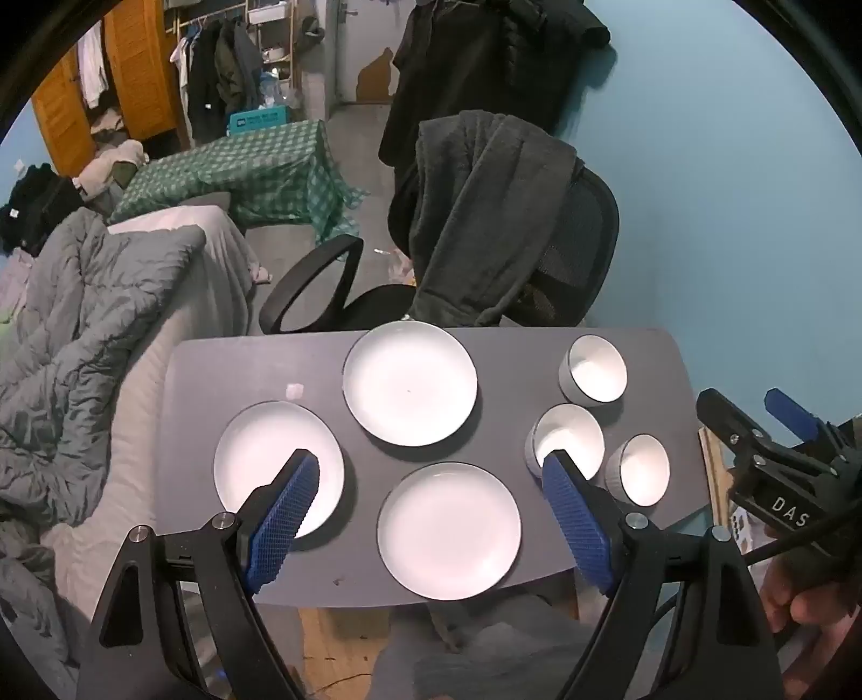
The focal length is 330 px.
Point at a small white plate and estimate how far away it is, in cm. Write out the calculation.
Pixel: (411, 385)
Edge pixels: (342, 383), (477, 383)
Apparent size = 477 − 342 = 135 px
True size ≈ 16.7 cm
Depth = focal length × true size ÷ apparent size = 330 × 16.7 ÷ 135 = 40.8 cm
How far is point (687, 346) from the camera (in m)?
0.484
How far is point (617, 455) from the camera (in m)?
0.401
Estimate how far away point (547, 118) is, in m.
0.703
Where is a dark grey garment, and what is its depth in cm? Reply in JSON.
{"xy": [495, 178], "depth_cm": 41.9}
